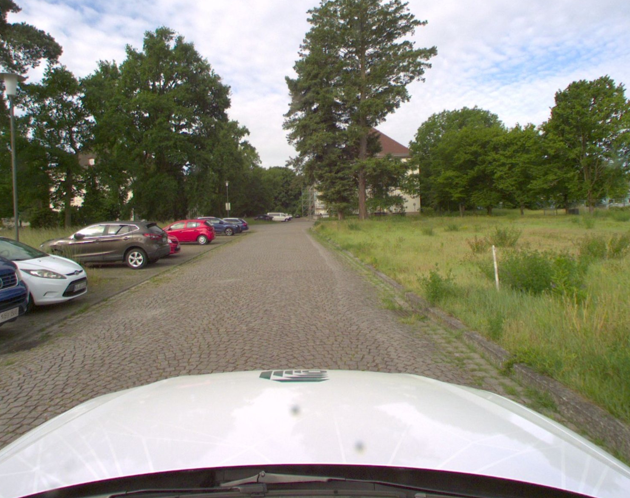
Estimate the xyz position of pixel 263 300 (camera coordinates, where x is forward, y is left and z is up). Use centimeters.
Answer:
(749, 95, -91)

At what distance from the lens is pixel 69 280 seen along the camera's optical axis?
299 inches

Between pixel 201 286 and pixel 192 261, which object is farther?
pixel 192 261

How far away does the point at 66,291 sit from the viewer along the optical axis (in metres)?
7.54

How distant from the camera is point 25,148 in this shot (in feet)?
121

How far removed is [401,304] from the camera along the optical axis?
7457mm

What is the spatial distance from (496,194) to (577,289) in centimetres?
4644

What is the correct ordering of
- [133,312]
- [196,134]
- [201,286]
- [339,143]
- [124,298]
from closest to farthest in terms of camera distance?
[133,312] → [124,298] → [201,286] → [339,143] → [196,134]

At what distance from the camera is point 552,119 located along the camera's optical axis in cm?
3476

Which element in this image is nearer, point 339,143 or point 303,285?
point 303,285

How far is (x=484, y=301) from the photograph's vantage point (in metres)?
6.02

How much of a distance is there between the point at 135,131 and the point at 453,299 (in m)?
56.3

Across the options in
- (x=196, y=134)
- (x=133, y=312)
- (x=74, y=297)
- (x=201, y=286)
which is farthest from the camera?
(x=196, y=134)

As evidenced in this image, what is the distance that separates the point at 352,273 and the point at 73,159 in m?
38.2

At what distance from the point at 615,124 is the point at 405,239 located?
2385cm

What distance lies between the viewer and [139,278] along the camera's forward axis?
11.6m

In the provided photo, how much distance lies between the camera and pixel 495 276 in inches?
300

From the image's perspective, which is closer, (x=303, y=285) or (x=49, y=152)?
(x=303, y=285)

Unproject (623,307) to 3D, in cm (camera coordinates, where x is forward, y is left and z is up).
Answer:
(545, -379, -69)

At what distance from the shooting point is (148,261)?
1485 cm

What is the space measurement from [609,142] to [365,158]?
21.3 m

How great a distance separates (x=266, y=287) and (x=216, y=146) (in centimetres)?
4651

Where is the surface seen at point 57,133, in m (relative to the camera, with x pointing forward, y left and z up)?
(41.22, 27.46, 12.12)
